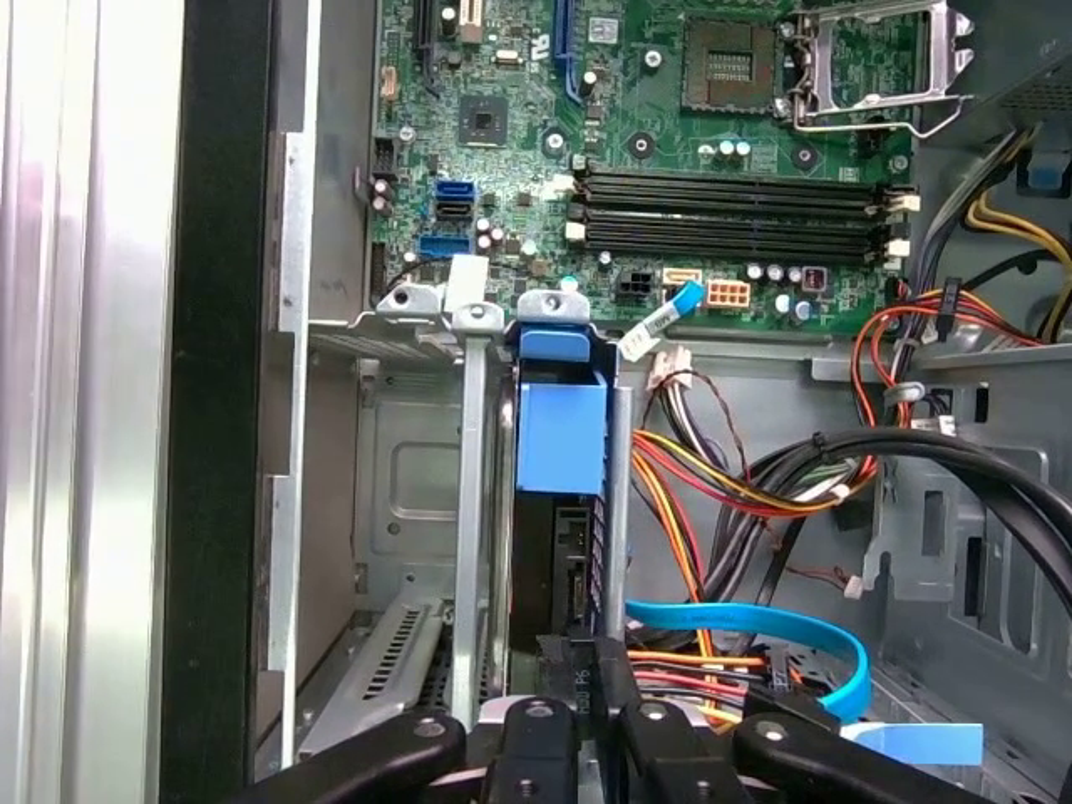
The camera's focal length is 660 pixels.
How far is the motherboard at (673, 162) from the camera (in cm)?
30.2
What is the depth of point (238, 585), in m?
0.144
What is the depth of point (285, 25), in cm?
14.6
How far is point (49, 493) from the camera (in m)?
0.315
